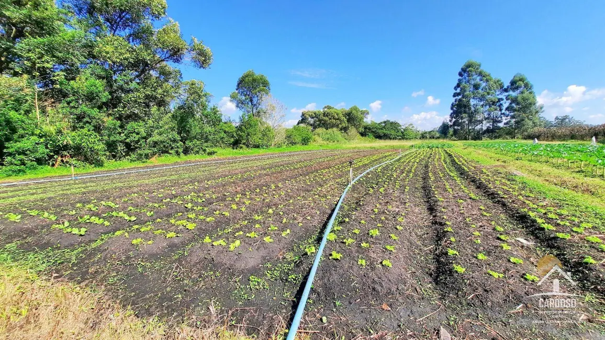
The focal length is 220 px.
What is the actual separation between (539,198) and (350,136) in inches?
1814

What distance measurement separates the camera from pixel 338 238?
3.90m

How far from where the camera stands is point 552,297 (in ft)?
7.93

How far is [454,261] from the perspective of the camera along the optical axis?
3117 millimetres

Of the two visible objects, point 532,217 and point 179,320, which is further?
point 532,217

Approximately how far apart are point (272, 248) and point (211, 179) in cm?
656

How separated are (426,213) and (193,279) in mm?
4858

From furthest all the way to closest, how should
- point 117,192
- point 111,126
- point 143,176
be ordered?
point 111,126, point 143,176, point 117,192

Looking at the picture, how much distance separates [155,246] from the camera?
12.2 ft

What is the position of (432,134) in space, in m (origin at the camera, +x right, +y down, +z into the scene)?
(35.03, -9.55, 60.66)

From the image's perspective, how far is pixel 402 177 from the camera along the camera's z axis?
936 centimetres

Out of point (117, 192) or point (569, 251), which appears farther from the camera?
point (117, 192)

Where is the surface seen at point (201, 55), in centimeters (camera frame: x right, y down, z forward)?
(-825, -932, 1828)

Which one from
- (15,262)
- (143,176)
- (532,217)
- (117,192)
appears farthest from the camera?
(143,176)

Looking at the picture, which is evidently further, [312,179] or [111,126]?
[111,126]

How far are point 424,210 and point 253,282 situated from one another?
14.3ft

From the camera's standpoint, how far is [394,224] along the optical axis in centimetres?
444

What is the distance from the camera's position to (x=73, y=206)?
5.56 meters

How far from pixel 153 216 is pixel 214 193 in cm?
207

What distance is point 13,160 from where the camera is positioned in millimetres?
10305

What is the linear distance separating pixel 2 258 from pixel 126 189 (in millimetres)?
4394

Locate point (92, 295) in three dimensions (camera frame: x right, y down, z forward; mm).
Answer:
(-2367, 1422, 2533)

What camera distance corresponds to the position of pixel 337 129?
4991 centimetres
